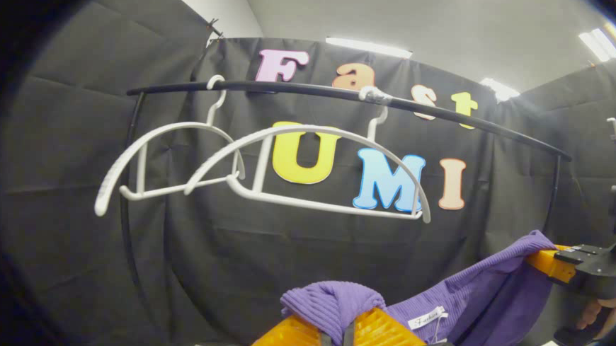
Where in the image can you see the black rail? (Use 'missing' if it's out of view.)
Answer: 316,89
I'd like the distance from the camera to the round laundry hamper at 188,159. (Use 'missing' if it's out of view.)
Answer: missing
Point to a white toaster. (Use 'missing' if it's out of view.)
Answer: missing
